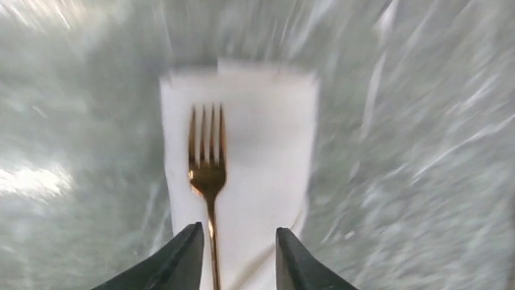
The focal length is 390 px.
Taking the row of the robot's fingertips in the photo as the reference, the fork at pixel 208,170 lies above it.
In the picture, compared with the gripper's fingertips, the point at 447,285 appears lower.
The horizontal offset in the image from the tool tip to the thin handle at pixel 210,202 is 2.3 cm to the left.
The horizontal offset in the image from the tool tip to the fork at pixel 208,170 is 2.3 cm to the left.
